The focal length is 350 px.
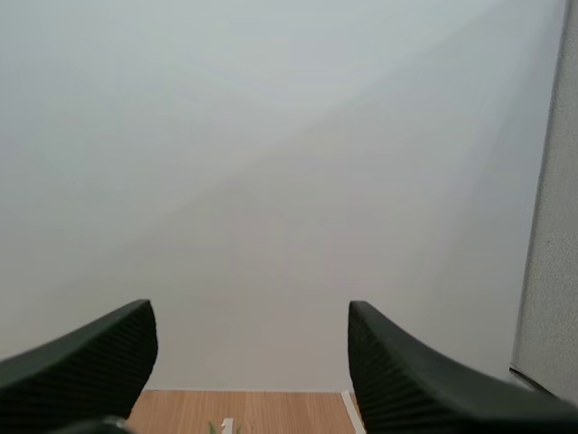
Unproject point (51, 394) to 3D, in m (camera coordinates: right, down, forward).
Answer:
(-0.047, 0.034, 0.068)

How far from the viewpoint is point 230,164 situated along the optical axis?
0.46 metres

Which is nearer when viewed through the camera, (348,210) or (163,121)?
(163,121)

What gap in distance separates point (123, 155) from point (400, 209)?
0.37 meters

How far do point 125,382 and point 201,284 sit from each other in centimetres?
38.6

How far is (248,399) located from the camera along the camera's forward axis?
0.48 meters

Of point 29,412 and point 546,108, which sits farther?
point 546,108

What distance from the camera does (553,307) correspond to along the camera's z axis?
18.70 inches

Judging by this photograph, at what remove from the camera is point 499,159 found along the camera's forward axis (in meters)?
0.49

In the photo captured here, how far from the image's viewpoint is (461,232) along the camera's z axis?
0.50m

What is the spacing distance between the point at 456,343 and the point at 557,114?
0.35 m

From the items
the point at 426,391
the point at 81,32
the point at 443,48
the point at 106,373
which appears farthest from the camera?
the point at 443,48

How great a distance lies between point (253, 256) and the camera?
0.47 m

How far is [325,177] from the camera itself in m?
0.47

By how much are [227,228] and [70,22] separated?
0.30 meters

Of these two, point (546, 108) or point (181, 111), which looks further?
point (546, 108)

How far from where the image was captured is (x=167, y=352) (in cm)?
47.9

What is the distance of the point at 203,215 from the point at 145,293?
13.1 centimetres

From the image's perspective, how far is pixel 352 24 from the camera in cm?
44.6

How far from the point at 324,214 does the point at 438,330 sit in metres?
0.24

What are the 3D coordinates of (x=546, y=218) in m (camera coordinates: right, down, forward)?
(0.360, -0.003, 0.488)

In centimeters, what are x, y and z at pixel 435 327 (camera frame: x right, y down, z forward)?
(21.3, 15.8, 51.2)

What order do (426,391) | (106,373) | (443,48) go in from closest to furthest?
(426,391) < (106,373) < (443,48)
